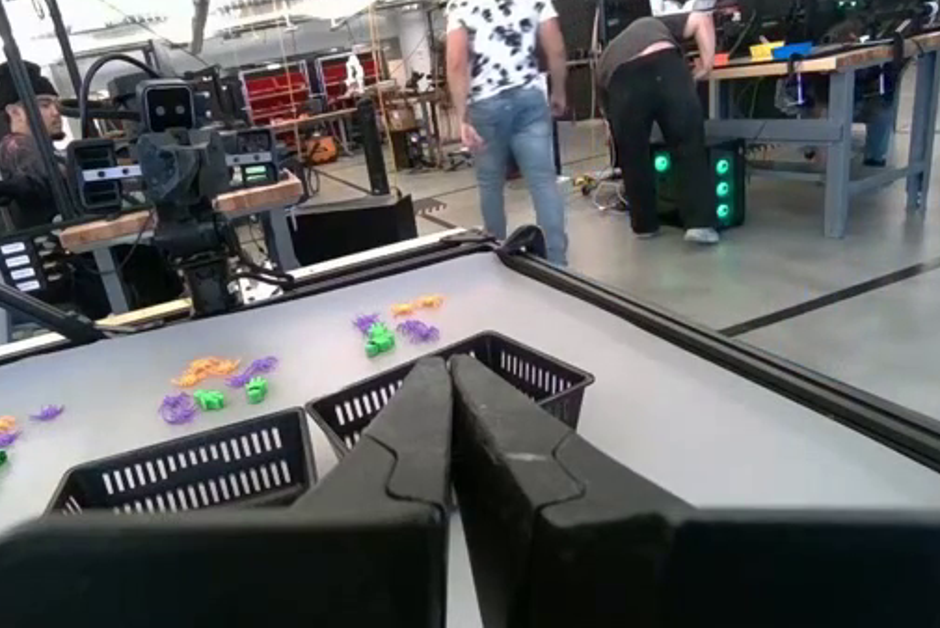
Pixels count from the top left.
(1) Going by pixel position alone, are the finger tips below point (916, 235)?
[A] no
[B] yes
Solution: B
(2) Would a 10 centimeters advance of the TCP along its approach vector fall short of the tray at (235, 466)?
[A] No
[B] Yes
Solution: B
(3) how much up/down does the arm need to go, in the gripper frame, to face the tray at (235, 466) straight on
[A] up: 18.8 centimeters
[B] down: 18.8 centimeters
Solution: B
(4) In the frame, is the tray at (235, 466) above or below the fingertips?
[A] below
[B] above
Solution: A
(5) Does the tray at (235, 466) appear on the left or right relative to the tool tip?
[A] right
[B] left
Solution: B
